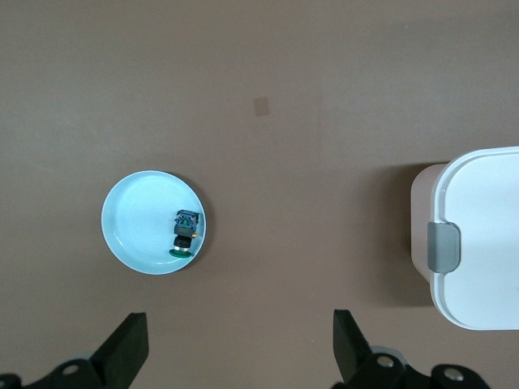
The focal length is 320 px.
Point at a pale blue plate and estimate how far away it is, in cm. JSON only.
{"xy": [141, 207], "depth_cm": 56.2}
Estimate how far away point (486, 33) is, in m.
0.499
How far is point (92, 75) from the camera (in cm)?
53.8
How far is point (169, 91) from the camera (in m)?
0.535
